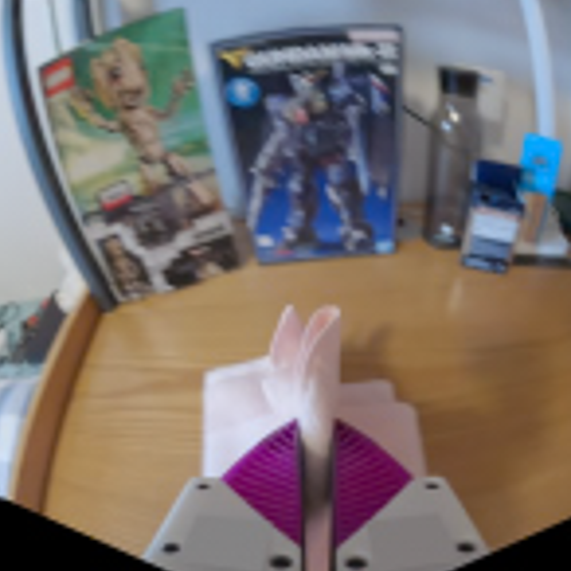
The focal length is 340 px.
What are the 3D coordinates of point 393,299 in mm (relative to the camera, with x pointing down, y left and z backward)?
(17, -132, -409)

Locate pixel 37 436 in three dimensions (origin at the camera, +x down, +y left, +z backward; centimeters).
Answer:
(17.6, 30.0, -29.0)

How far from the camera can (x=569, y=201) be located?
0.458 m

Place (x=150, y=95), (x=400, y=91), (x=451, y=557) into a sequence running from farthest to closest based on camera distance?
(x=150, y=95)
(x=400, y=91)
(x=451, y=557)

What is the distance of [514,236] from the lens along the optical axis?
0.360 m

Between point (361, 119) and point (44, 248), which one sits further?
point (44, 248)

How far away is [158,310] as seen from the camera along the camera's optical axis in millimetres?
458

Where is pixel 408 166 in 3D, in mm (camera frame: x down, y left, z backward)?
(-204, -207, -532)

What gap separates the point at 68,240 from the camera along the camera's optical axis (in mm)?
386

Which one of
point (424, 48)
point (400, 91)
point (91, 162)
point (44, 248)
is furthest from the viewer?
point (44, 248)

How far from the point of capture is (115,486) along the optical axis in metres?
0.272

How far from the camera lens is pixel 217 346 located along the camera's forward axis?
0.396m

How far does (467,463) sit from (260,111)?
1.320ft

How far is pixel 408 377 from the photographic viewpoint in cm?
32.5

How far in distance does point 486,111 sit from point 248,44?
380 mm

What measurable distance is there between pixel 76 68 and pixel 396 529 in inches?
18.43

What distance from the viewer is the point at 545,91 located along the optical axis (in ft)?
1.005

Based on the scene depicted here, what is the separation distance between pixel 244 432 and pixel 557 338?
1.224 ft

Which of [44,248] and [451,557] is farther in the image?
[44,248]

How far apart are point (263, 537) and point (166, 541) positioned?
27 millimetres

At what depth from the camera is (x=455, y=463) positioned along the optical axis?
0.811 feet

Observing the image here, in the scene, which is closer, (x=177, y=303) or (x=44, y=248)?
(x=177, y=303)

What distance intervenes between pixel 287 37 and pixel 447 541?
14.82 inches
